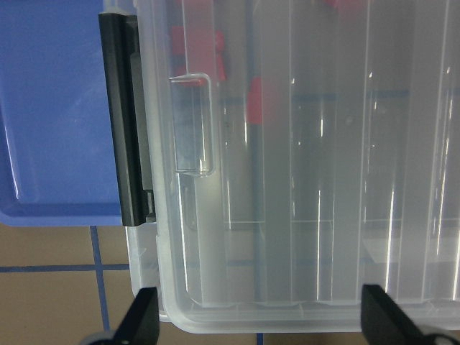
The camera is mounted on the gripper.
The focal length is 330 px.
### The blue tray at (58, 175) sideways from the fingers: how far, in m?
left: 0.256

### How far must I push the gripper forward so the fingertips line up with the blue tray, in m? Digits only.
0.306

